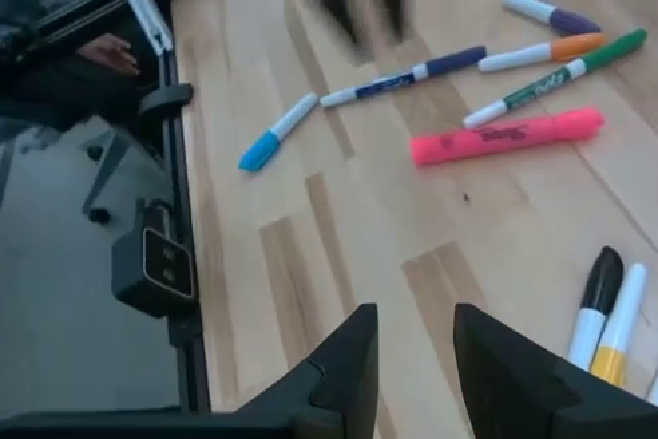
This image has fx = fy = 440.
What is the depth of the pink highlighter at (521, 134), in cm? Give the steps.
True size ≈ 12.2 cm
Endpoints: (410, 153), (604, 120)
Size in the image = √((604 - 410)² + (153 - 120)²) = 197 px
Distance from the camera = focal length × true size / size in the image = 440 × 12.2 / 197 = 27.2 cm
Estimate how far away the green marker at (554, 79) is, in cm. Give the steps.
True size ≈ 13.7 cm
Endpoints: (464, 125), (646, 34)
Size in the image = √((646 - 464)² + (125 - 34)²) = 203 px
Distance from the camera = focal length × true size / size in the image = 440 × 13.7 / 203 = 29.7 cm
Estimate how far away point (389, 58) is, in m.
0.370
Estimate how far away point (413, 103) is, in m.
0.337
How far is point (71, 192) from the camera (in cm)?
173.7
